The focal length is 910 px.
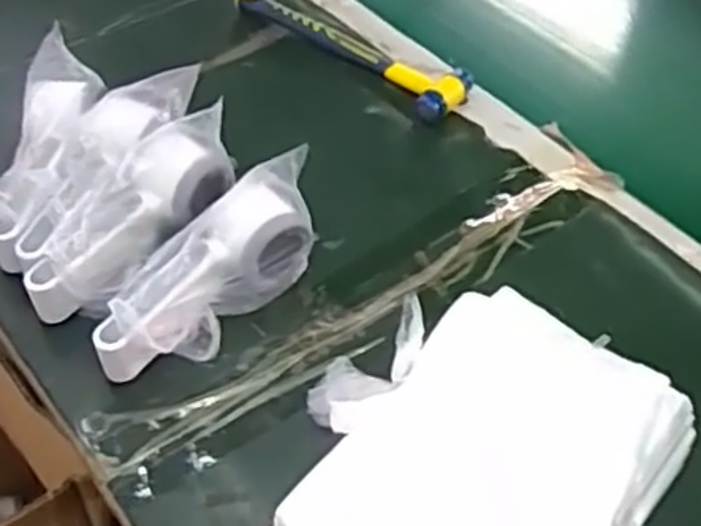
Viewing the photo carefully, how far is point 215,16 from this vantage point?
86.1 cm

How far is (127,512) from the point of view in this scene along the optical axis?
1.726 feet

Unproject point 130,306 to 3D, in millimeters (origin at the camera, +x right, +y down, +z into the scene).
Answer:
(-137, 27, 560)

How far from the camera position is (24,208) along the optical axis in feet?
2.001

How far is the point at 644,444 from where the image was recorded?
0.511m

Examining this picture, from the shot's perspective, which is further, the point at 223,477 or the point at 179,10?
the point at 179,10

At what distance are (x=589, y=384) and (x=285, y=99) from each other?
37.2 centimetres

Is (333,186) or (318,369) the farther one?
(333,186)

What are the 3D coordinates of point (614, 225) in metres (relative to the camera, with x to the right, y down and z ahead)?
(0.191, -0.027, 0.662)

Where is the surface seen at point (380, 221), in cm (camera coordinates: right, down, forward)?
(2.3, -3.2, 68.6)

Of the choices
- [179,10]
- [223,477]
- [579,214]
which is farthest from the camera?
[179,10]

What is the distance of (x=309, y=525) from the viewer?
0.474 metres

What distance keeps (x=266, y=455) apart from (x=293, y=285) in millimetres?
135

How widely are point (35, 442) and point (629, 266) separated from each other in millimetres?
635

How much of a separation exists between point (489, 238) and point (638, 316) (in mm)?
117

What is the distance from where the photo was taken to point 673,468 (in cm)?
52.1

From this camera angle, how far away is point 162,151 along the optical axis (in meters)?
0.633

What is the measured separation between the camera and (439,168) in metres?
0.725

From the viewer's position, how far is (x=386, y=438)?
0.506m

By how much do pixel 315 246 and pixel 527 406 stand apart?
207mm

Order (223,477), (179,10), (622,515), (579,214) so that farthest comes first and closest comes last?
(179,10), (579,214), (223,477), (622,515)

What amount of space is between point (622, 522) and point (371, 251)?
10.42 inches

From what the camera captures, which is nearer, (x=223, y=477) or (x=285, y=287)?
(x=223, y=477)
